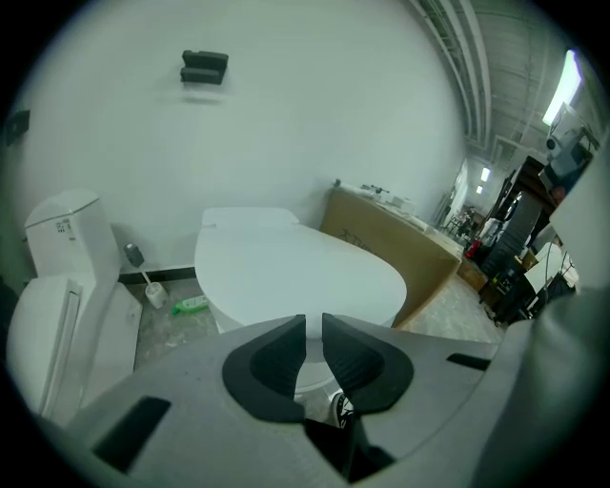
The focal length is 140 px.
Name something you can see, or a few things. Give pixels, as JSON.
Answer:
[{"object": "toilet lid", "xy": [296, 271]}]

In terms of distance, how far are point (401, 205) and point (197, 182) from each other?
1469mm

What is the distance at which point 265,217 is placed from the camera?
598mm

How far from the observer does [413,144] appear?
105.6 centimetres

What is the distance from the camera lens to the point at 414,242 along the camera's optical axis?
536mm

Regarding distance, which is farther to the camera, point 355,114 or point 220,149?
point 355,114

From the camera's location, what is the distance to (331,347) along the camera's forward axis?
0.09m

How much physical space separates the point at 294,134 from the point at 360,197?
0.49 metres

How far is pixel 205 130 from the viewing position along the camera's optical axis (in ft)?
1.36

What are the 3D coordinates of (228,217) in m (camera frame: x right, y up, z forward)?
(-0.315, 0.106, 0.506)

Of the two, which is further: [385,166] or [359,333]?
[385,166]

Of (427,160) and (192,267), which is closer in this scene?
(192,267)

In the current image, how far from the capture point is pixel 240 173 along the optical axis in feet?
1.98

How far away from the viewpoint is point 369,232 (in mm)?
715

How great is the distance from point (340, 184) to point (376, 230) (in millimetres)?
351

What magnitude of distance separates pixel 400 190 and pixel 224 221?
166.9 centimetres

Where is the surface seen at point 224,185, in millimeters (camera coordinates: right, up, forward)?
(-403, 282, 592)

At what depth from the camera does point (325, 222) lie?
1.00m
